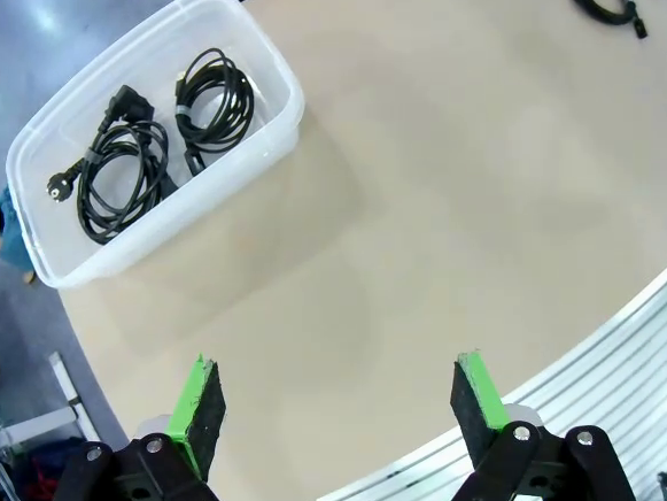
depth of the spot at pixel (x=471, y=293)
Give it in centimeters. 43.3 centimeters
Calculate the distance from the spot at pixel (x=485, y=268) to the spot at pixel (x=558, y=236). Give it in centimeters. 9.9 centimeters
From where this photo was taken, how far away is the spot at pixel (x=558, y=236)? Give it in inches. 16.9 inches
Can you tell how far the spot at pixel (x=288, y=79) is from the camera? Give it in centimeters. 35.4 centimeters
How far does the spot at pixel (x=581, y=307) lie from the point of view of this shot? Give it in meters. 0.418 meters
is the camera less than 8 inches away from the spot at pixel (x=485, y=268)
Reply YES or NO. NO
